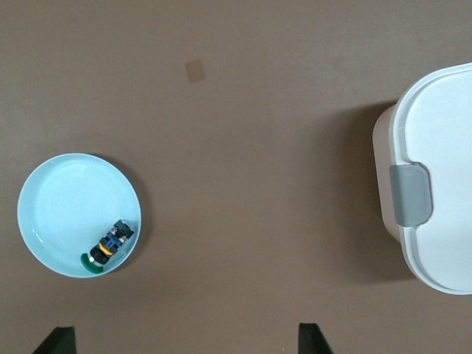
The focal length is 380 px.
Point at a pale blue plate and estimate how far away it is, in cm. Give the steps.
Pixel: (76, 195)
Edges: (34, 170), (124, 260)
Apparent size = sqrt((124 - 34)^2 + (260 - 170)^2) = 127 px
Actual size ≈ 18.5 cm
Distance from the camera = focal length * actual size / apparent size = 380 * 18.5 / 127 = 55.4 cm
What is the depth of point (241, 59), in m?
0.521
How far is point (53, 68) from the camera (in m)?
0.538
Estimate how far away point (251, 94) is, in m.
0.526
